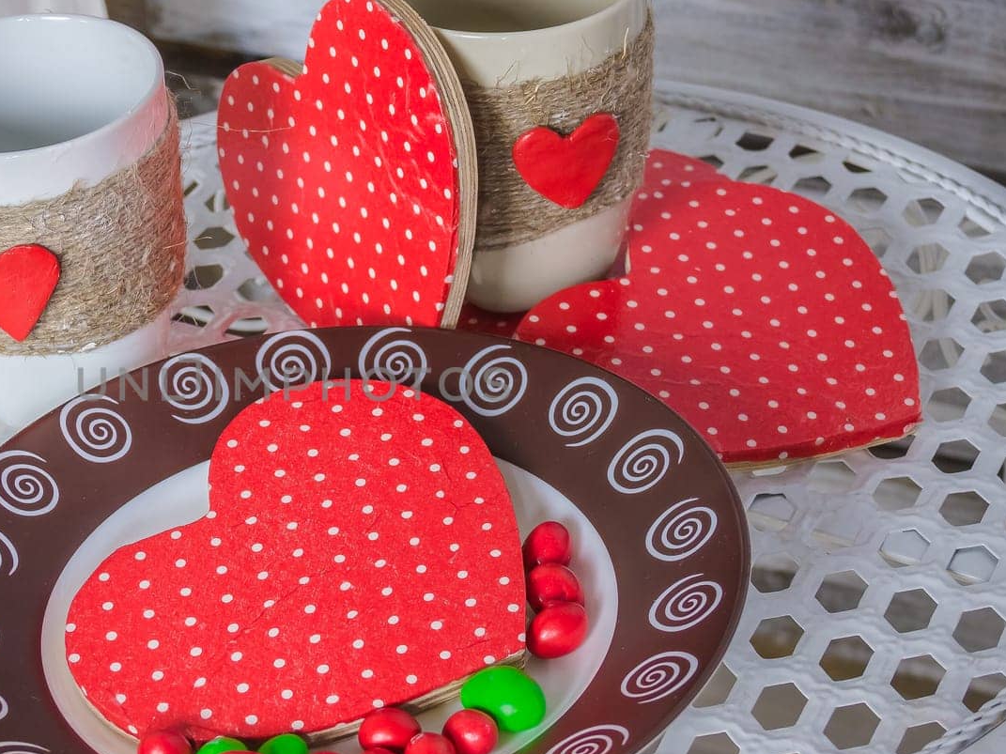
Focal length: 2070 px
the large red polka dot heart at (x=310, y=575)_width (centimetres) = 12.4
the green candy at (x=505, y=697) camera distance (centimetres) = 52.2
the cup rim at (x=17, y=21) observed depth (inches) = 24.3
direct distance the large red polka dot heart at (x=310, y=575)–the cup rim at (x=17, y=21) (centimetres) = 19.2
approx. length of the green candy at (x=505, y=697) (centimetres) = 2.1
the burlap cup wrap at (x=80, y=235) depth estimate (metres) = 0.578
